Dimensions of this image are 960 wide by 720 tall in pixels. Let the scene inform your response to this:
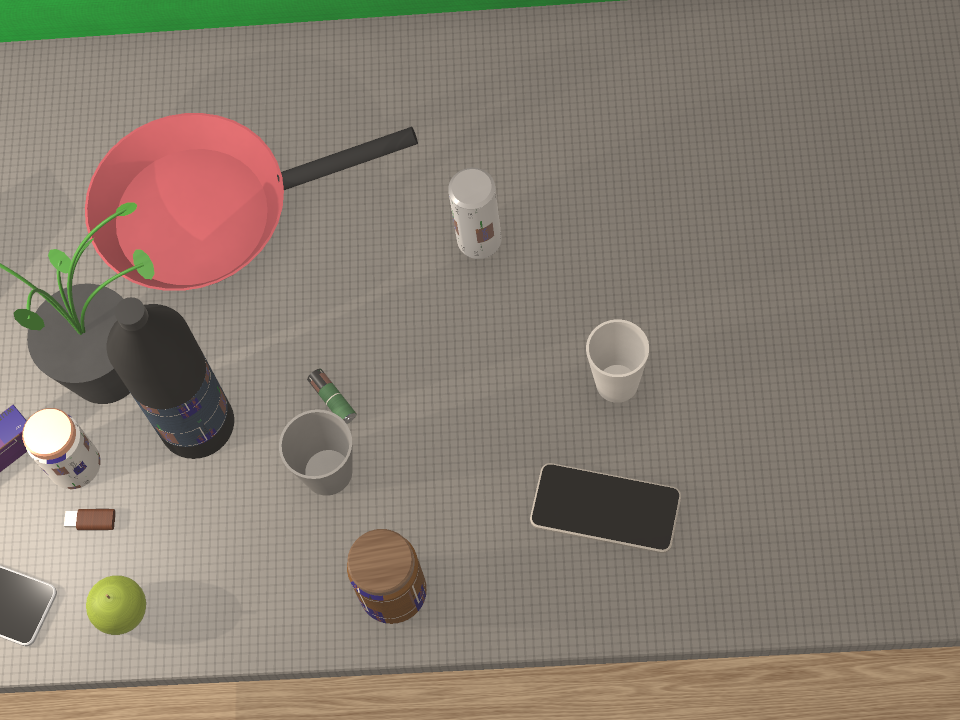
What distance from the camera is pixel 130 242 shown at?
2.137 metres

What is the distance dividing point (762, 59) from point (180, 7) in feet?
2.385

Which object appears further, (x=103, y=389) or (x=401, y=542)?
(x=103, y=389)

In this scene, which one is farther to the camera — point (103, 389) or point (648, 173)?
point (648, 173)

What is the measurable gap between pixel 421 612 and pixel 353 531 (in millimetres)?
122

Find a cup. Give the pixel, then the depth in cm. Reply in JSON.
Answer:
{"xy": [617, 357], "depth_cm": 201.6}

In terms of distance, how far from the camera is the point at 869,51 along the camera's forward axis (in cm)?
217.6

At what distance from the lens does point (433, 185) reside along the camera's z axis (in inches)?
84.40

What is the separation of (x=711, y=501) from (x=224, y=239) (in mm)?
662

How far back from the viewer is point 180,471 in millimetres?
2020

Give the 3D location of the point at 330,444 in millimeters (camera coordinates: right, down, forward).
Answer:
(-169, 96, 2002)

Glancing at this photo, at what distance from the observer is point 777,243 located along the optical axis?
208.2 centimetres

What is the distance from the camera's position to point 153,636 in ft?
6.386

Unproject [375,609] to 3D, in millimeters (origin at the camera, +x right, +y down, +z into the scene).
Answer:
(-111, 265, 1880)

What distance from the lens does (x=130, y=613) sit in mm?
1908

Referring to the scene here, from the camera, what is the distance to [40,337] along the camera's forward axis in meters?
1.977

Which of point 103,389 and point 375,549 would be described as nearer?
point 375,549

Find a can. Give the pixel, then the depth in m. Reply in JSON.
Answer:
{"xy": [475, 212], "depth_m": 1.988}

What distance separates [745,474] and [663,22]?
0.604m
